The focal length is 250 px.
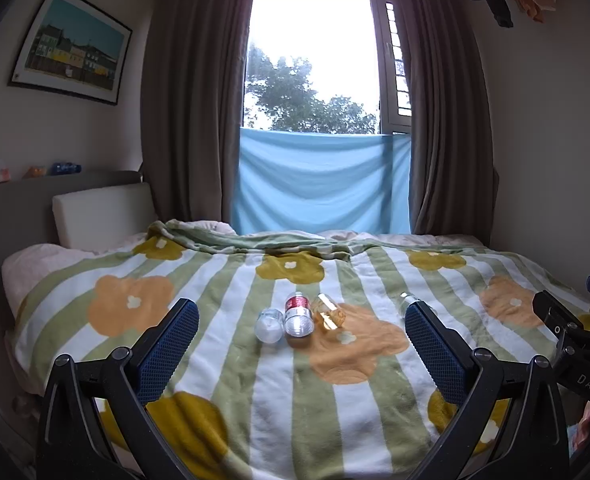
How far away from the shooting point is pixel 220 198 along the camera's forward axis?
4.083ft

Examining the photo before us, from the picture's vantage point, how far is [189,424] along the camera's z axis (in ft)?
0.864

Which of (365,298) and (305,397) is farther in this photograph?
(365,298)

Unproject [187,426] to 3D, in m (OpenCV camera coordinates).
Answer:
(-0.159, 0.275, 0.257)

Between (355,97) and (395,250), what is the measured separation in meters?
0.983

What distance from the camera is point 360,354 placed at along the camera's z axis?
45.2 cm

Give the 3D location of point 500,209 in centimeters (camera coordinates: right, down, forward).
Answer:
(120.3, -16.5, 106.3)

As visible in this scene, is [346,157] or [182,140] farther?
[346,157]

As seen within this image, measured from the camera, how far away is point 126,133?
3.460ft

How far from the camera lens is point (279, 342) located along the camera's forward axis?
0.503m

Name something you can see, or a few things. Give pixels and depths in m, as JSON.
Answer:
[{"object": "flowered blanket", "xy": [263, 385], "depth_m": 0.373}, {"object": "red cup", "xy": [298, 314], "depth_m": 0.520}]

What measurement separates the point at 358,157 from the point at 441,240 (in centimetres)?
67.1

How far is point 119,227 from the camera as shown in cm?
92.5

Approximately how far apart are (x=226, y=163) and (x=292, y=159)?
37.7 cm

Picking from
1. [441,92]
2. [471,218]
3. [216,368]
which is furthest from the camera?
[471,218]

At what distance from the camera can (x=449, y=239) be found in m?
1.153

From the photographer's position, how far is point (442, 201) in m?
1.225

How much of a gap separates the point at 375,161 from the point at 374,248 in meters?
0.655
